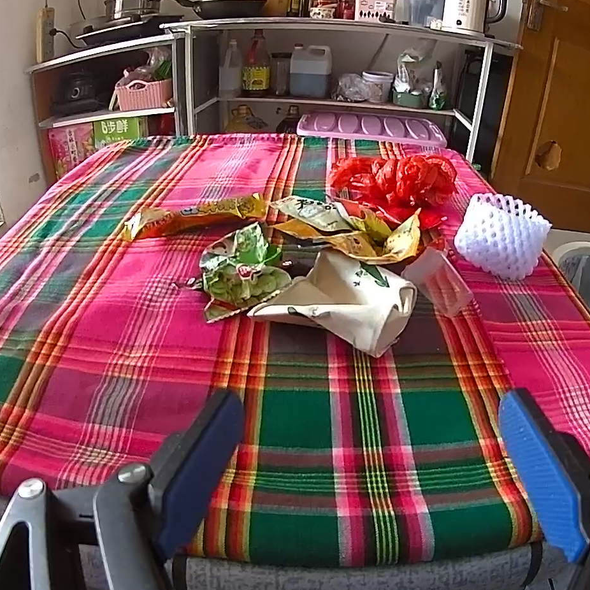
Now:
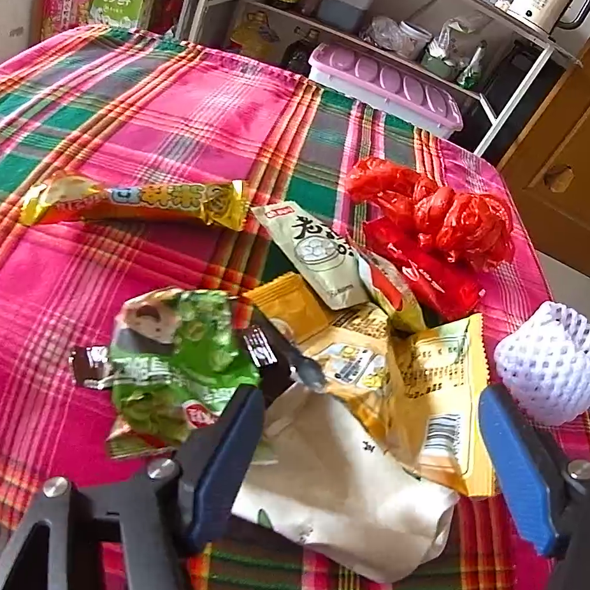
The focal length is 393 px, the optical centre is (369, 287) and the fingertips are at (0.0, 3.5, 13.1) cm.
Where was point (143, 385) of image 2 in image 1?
[217, 269]
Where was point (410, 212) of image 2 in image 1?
[374, 182]
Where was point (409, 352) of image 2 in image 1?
[385, 249]
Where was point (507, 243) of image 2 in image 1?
[451, 181]
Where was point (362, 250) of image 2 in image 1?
[340, 204]
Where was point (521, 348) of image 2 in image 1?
[467, 229]
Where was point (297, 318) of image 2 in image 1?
[301, 232]
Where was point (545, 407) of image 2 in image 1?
[501, 261]
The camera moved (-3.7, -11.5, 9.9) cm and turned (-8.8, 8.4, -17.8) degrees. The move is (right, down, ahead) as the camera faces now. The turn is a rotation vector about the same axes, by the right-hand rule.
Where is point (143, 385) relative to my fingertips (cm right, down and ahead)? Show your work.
Same point in image 1: (217, 269)
Lens distortion: too large to triangulate
Depth ≈ 11.8 cm
Right of the camera ≈ -7.9 cm
Down from the camera ≈ 3.4 cm
From the fingertips = (right, down, depth) − fingertips = (-7.9, 3.4, 11.8) − (0.0, 3.5, 13.1) = (-7.9, -0.1, -1.3) cm
Between the fingers? no
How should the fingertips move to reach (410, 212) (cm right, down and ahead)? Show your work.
Same point in image 1: (374, 182)
Lens distortion: small
With the camera's turn undone = (374, 182) rotated by (8.8, -8.4, 17.8) degrees = (359, 112)
Parallax in y = 112 − 212 = -100 px
Pixels from centre = 112 − 287 = -175 px
Depth = (focal length × move down − pixels from centre × move ahead) ÷ parallax = (393 × (-11.5) − (-175) × 9.9) ÷ (-100) = (-4519.5 − (-1732.5)) ÷ (-100) = -2787 ÷ (-100) = 27.9 cm
Right of the camera = (x − centre x) × depth ÷ focal length = (410 − 369) × 27.9 ÷ 393 = 2.9 cm
Down from the camera = (y − centre y) × depth ÷ focal length = (212 − 287) × 27.9 ÷ 393 = -5.3 cm
From the fingertips = (right, down, depth) − fingertips = (2.9, -5.3, 27.9) − (0.0, 3.5, 13.1) = (2.9, -8.8, 14.8) cm
Between the fingers? no
